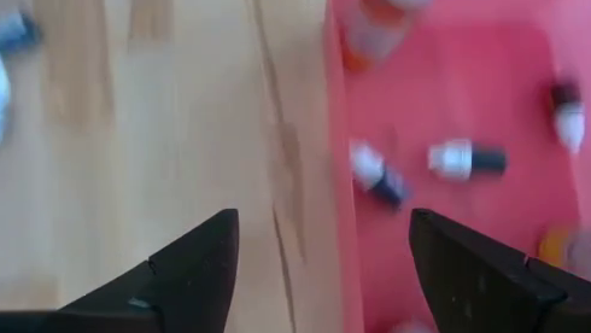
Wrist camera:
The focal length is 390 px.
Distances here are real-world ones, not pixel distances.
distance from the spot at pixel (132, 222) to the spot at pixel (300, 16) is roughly 173 mm
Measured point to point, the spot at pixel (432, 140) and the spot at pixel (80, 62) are 234 mm apart.
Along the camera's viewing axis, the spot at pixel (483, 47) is 276 mm out.
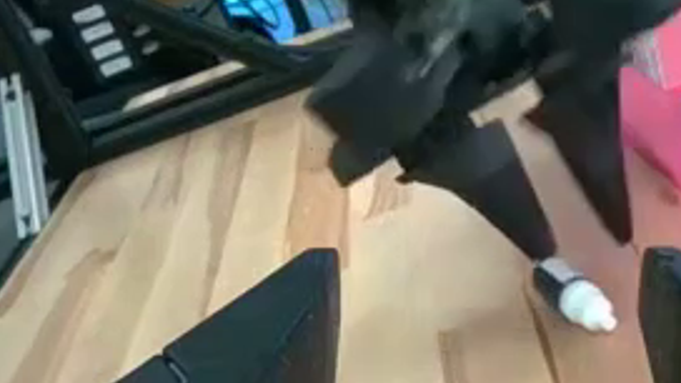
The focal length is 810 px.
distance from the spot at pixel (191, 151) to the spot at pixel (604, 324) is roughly 475 mm
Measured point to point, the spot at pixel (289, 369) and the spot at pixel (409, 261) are 363 mm apart.
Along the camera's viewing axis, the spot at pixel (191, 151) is 732 mm out.
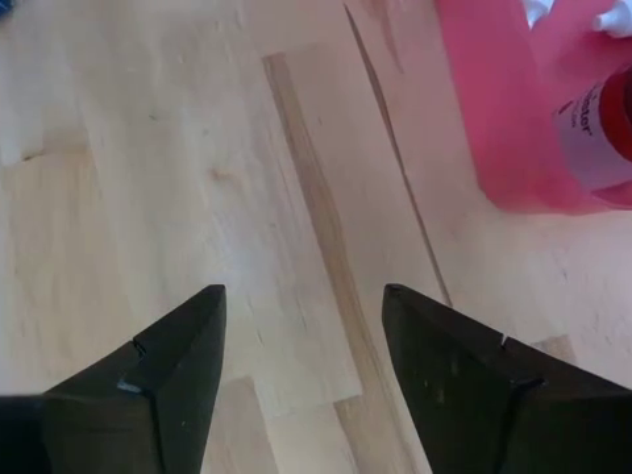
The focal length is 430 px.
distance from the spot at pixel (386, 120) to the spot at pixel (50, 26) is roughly 167 mm
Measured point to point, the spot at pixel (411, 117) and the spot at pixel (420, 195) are 35 mm apart.
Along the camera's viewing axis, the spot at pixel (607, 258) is 190 mm out.
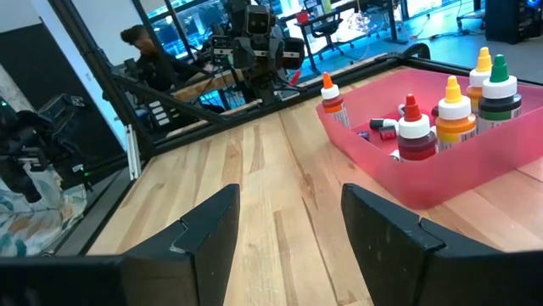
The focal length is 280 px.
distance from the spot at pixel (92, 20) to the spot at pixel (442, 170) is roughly 4008 mm
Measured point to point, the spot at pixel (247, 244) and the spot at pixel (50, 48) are 4073 mm apart.
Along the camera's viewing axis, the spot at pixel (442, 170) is 265 mm out.
